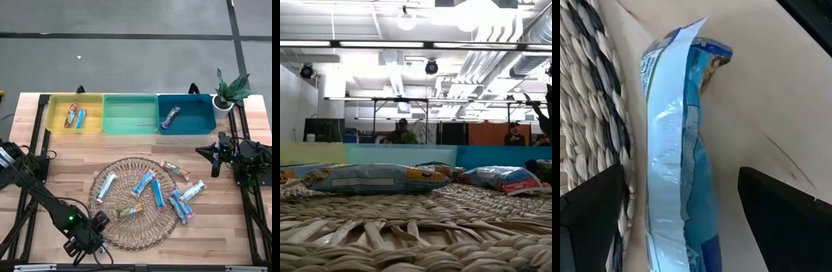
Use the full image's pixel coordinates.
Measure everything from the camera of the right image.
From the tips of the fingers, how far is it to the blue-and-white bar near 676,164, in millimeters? 24 millimeters
